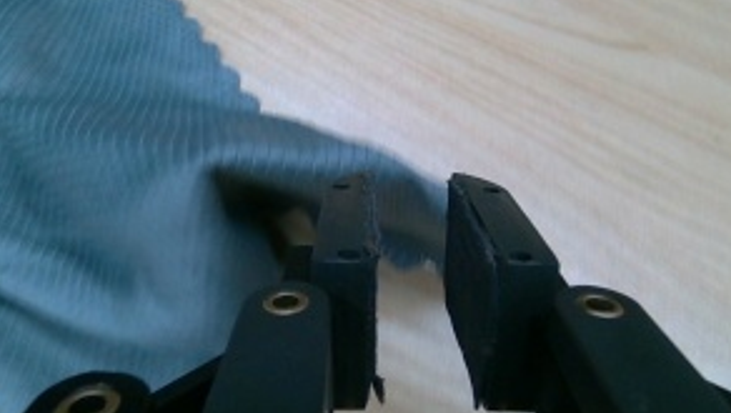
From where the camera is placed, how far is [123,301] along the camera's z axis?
0.149 m

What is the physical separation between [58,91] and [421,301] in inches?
5.31

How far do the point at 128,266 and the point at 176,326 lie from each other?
21mm

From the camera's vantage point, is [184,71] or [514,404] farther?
[184,71]

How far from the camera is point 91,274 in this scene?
157 mm

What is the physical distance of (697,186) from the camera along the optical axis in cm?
17.4

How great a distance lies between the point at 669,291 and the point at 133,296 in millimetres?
152

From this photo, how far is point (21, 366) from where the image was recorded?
5.80 inches

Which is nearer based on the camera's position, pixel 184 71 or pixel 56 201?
pixel 56 201

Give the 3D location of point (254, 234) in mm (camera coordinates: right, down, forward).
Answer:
(-32, 8, 158)

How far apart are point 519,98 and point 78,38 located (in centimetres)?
15.6

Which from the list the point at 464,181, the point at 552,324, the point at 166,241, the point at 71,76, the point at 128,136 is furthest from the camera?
the point at 71,76

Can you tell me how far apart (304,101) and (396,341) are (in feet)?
0.284

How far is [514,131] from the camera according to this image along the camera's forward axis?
0.182 metres

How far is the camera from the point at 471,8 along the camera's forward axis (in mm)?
206

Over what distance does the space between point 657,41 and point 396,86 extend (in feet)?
0.328

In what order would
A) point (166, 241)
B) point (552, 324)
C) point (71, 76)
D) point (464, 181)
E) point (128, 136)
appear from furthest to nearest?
point (71, 76) → point (128, 136) → point (166, 241) → point (464, 181) → point (552, 324)

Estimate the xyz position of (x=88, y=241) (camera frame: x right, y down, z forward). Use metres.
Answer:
(-0.079, 0.010, 0.154)

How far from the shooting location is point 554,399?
7.4 cm

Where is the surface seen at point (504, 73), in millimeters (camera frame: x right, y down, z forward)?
(49, -47, 193)

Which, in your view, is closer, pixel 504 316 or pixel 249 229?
pixel 504 316

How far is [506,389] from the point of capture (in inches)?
3.12

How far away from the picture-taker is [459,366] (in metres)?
0.149
